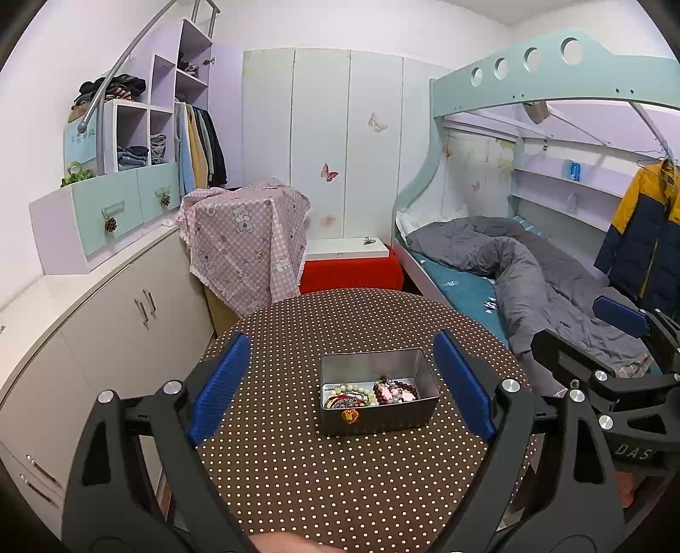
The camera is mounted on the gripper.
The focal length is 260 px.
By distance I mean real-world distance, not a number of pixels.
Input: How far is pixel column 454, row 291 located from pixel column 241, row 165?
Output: 1.53 metres.
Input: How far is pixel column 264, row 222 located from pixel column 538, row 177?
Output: 2.03 metres.
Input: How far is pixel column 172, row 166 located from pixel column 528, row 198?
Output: 2.49 metres.
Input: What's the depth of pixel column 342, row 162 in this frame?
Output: 1.77 metres.
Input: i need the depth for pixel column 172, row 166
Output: 1.05 metres.
